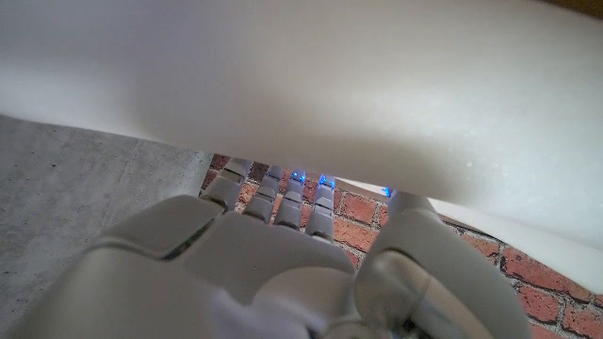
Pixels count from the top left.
camera to the point at x=113, y=145 longer than camera to the point at x=159, y=147? Return a boolean.
False

The point at x=105, y=135 is how far from the camera (mm)? A rough figure will do.
About 438 millimeters.

How much distance separates the camera from the point at x=524, y=257 (mm)? A rough figure will do.
About 498 millimeters.

What's the distance between the point at x=492, y=259 and the point at x=524, y=257 (mm)? A rough figure will do.
About 69 millimeters.

Tell me the distance from the camera to the point at x=493, y=262. [mm] A rough figure will do.
About 507 millimeters.

More than 200 millimeters between the camera and the point at x=492, y=259? Return a boolean.
True

What is the distance between the camera and the point at x=530, y=285 (mm)? A rough figure will do.
About 488 millimeters.

